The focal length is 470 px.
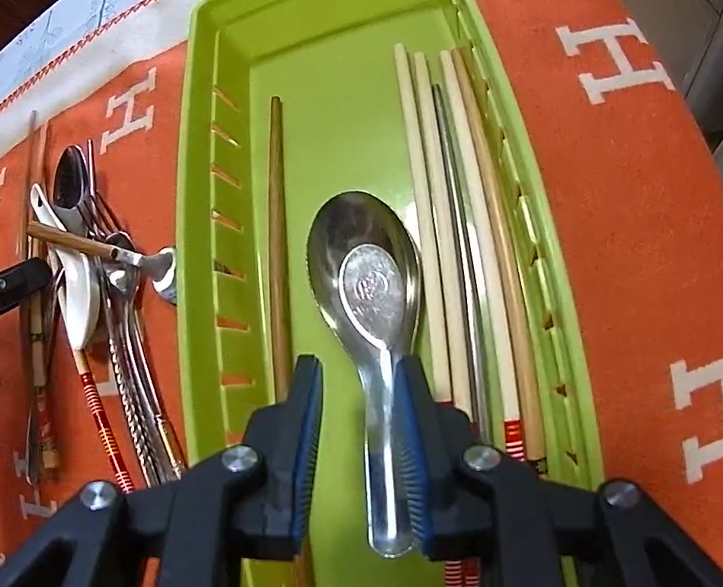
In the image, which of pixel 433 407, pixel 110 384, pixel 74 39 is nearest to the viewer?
pixel 433 407

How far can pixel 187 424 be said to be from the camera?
136mm

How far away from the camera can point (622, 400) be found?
0.140m

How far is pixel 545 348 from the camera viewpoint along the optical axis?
0.465ft

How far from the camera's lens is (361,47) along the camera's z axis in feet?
0.648

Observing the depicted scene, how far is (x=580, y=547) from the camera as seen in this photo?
0.068 meters

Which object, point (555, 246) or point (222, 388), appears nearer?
point (555, 246)

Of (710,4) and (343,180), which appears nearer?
(343,180)

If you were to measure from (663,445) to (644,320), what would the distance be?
0.149 feet

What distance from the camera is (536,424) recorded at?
0.141 m

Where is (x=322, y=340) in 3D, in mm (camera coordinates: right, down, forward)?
(-15, 18, 176)

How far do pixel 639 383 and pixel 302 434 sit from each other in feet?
0.385

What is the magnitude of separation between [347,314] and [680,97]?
6.50 inches

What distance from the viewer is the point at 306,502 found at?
0.258 feet

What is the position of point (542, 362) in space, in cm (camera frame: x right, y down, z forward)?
(6.0, 2.4, 14.6)

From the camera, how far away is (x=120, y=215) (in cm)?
22.6

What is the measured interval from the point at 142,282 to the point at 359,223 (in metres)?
0.119

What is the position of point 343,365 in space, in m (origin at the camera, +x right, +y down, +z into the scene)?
(-0.007, 0.027, 0.172)

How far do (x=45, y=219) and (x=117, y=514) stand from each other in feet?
0.759

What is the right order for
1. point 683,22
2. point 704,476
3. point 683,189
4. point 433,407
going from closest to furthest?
point 433,407 → point 704,476 → point 683,189 → point 683,22

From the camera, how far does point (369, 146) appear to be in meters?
0.186

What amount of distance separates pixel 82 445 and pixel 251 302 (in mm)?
135
